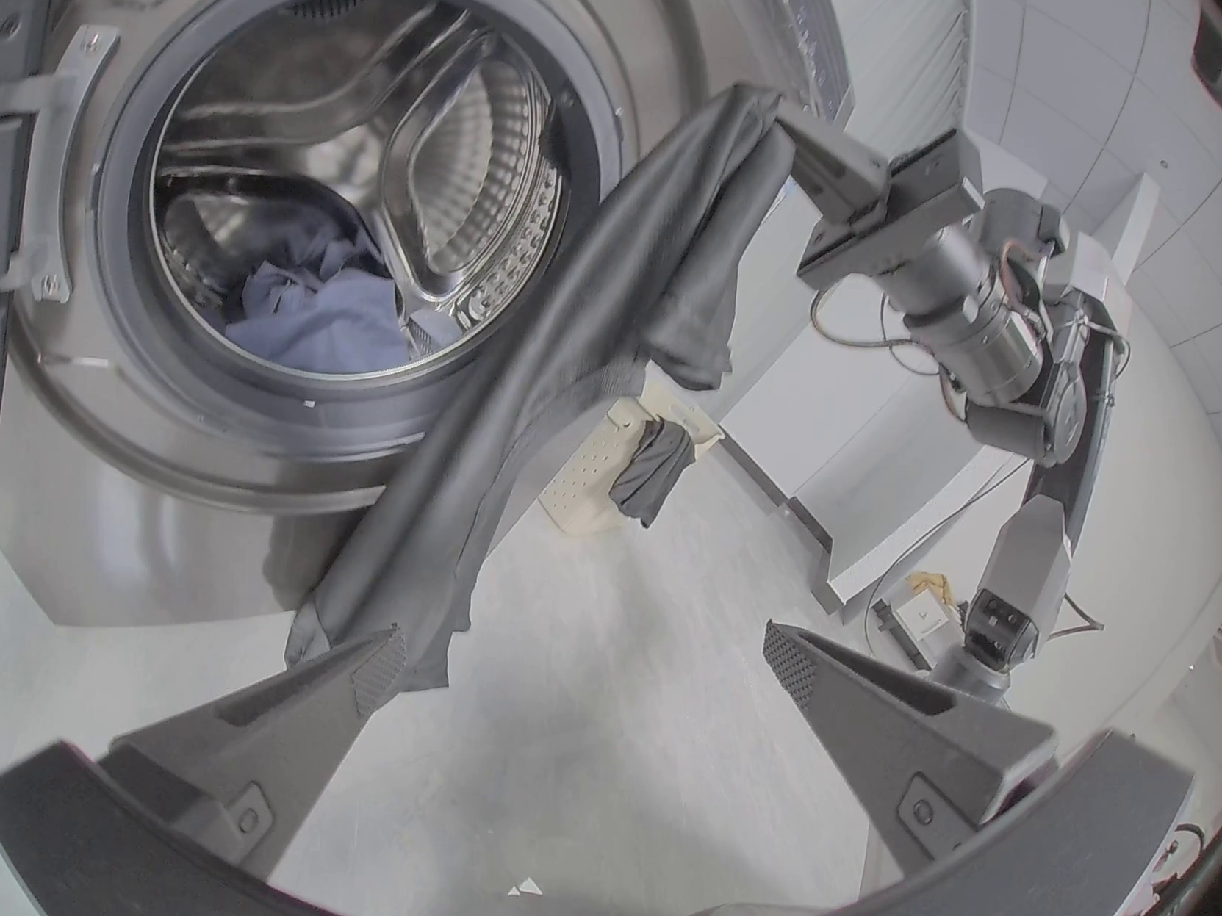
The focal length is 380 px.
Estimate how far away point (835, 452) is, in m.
2.11
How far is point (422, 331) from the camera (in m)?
0.48
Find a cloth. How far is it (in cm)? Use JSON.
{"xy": [644, 486], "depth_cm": 71.5}
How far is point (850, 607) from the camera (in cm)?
149.4
